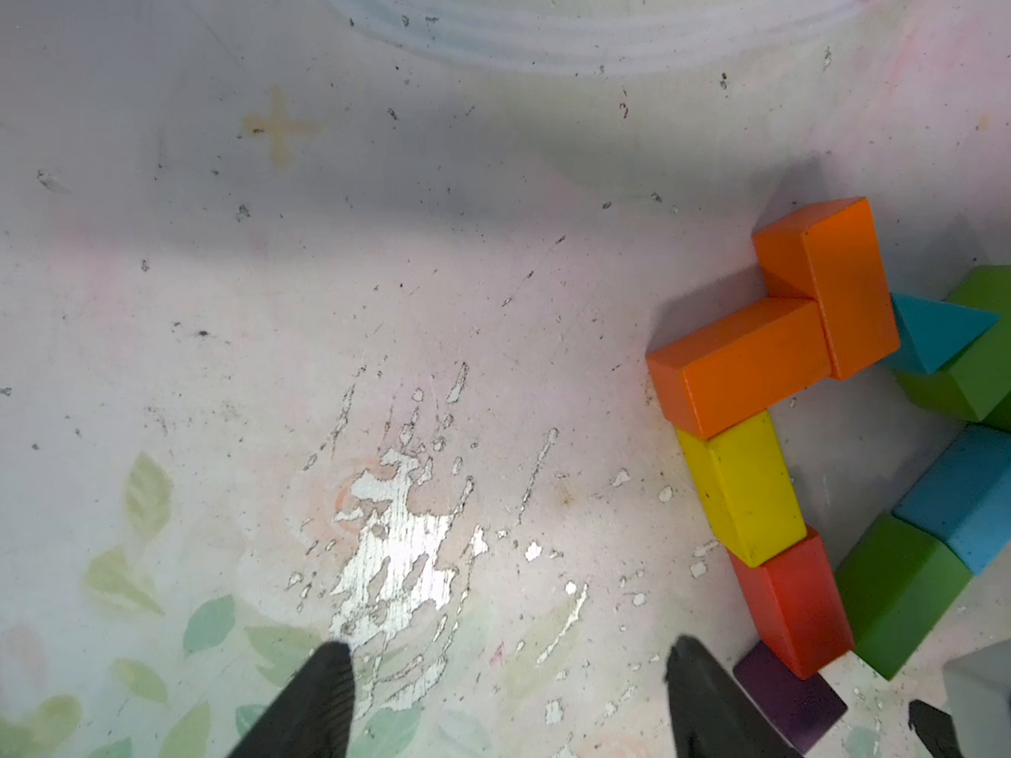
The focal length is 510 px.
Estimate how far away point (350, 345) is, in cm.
19.3
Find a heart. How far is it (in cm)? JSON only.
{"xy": [824, 467], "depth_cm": 24.6}
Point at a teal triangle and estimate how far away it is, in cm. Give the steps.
Position in the image: (938, 333)
Edges: (934, 372), (946, 302)
Size in pixels = sqrt((946 - 934)^2 + (372 - 302)^2) = 71 px
Real size: about 2.7 cm
Depth = focal length * real size / size in pixels = 510 * 2.7 / 71 = 19.4 cm
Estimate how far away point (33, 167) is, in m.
0.17
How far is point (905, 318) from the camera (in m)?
0.20
